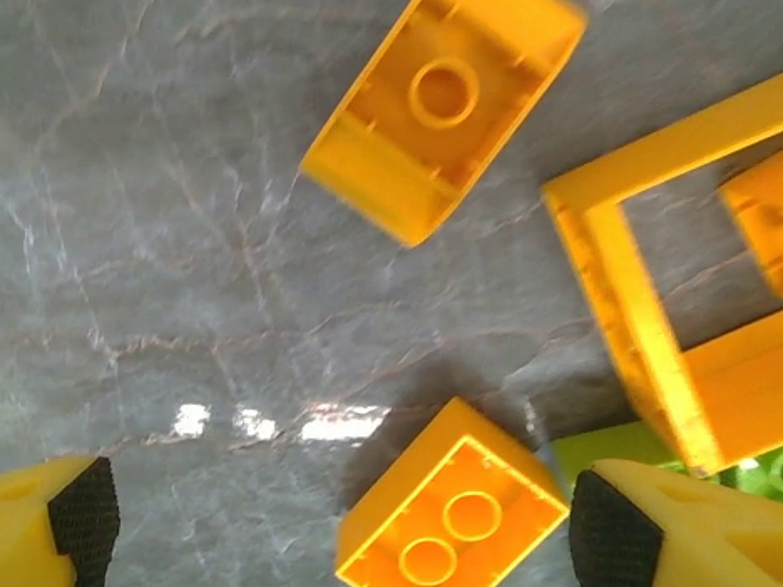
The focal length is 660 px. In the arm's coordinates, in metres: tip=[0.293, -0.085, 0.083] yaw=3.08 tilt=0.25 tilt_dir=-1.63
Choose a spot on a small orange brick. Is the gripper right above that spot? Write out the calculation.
Small orange brick: pixel (447, 542)
Going straight down, the gripper lands at: (346, 325)
Gap right in the image ~ 0.023 m
Gap up in the image ~ -0.046 m
Image right, in the arm's axes = (cos(yaw), sin(yaw)) = (cos(3.08), sin(3.08)) = (-0.998, 0.062)
Image up, in the arm's axes = (-sin(yaw), cos(yaw)) = (-0.062, -0.998)
Move = gap right * image right + gap up * image up = 0.023 * (-0.998, 0.062) + (-0.046) * (-0.062, -0.998) = (-0.020, 0.047) m
Goal = tip + move = (0.293, -0.085) + (-0.020, 0.047) = (0.273, -0.038) m
Distance to move = sqrt((-0.020)**2 + 0.047**2) = 0.051 m
Lined up (within 0.02 m)? 0.051 >= 0.02, so no
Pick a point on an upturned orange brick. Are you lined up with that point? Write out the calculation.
Upturned orange brick: pixel (444, 86)
Going straight down, the gripper lands at: (346, 325)
Gap right in the image ~ 0.022 m
Gap up in the image ~ 0.057 m
Image right, in the arm's axes = (cos(yaw), sin(yaw)) = (cos(3.08), sin(3.08)) = (-0.998, 0.062)
Image up, in the arm's axes = (-sin(yaw), cos(yaw)) = (-0.062, -0.998)
Move = gap right * image right + gap up * image up = 0.022 * (-0.998, 0.062) + 0.057 * (-0.062, -0.998) = (-0.025, -0.056) m
Goal = tip + move = (0.293, -0.085) + (-0.025, -0.056) = (0.268, -0.141) m
Distance to move = sqrt((-0.025)**2 + (-0.056)**2) = 0.061 m
Lined up (within 0.02 m)? 0.061 >= 0.02, so no
